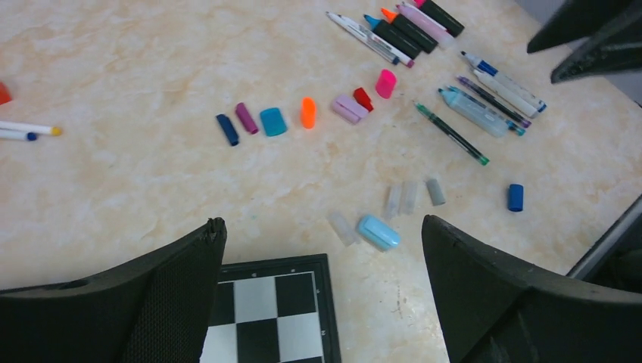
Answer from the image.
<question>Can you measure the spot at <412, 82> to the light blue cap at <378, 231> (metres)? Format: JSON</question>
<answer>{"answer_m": 0.228}</answer>
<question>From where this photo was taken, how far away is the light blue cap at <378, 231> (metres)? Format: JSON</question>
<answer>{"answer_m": 0.347}</answer>
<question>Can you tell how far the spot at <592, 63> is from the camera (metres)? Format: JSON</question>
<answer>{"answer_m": 0.260}</answer>
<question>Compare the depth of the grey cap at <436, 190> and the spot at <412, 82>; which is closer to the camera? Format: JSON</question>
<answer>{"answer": "grey cap at <436, 190>"}</answer>
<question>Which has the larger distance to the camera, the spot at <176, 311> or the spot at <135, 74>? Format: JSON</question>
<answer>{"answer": "spot at <135, 74>"}</answer>
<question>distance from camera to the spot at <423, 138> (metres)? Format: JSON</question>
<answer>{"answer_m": 0.419}</answer>
